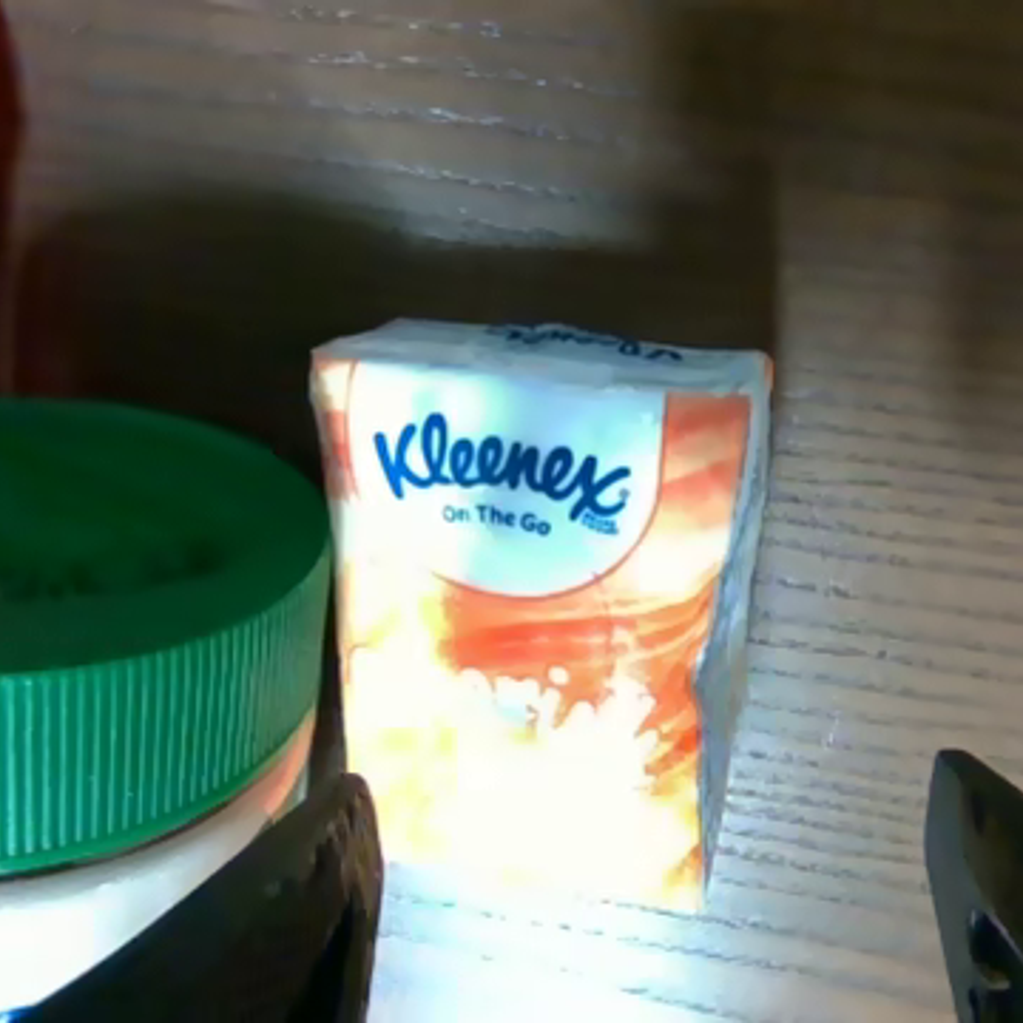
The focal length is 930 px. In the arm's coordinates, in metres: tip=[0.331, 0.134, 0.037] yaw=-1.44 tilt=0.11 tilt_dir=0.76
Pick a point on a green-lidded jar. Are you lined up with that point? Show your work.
Green-lidded jar: at (1, 669)
Spot straight below the gripper: (639, 753)
Offset right in the picture: about -0.056 m
Offset up in the picture: about 0.024 m
Picture right, in the arm's axes = (cos(yaw), sin(yaw)) = (cos(-1.44), sin(-1.44)) = (0.130, -0.991)
Picture up, in the arm's axes = (-sin(yaw), cos(yaw)) = (0.991, 0.130)
Move = offset right * picture right + offset up * picture up = -0.056 * (0.130, -0.991) + 0.024 * (0.991, 0.130) = (0.017, 0.059) m
New position = tip + move = (0.331, 0.134) + (0.017, 0.059) = (0.348, 0.193) m
Length of the move = sqrt(0.017^2 + 0.059^2) = 0.061 m
Lined up (within 0.02 m)? 0.061 >= 0.02, so no
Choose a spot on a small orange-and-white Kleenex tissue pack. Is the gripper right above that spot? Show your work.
Small orange-and-white Kleenex tissue pack: at (541, 612)
Spot straight below the gripper: (639, 753)
Offset right in the picture: about -0.012 m
Offset up in the picture: about 0.018 m
Picture right, in the arm's axes = (cos(yaw), sin(yaw)) = (cos(-1.44), sin(-1.44)) = (0.130, -0.991)
Picture up, in the arm's axes = (-sin(yaw), cos(yaw)) = (0.991, 0.130)
Move = offset right * picture right + offset up * picture up = -0.012 * (0.130, -0.991) + 0.018 * (0.991, 0.130) = (0.016, 0.014) m
New position = tip + move = (0.331, 0.134) + (0.016, 0.014) = (0.347, 0.148) m
Length of the move = sqrt(0.016^2 + 0.014^2) = 0.021 m
Lined up (within 0.02 m)? 0.021 >= 0.02, so no
